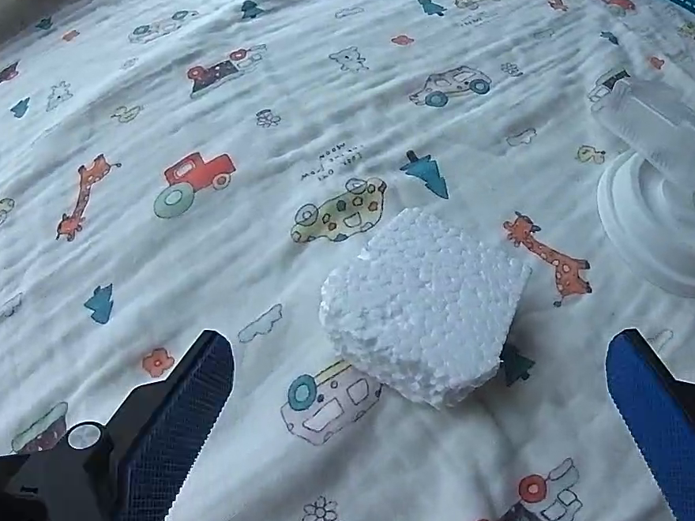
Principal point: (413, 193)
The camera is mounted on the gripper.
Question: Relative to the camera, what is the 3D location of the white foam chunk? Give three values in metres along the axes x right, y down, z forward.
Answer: (0.004, 0.039, 0.160)

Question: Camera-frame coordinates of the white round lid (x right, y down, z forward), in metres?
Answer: (0.128, 0.010, 0.215)

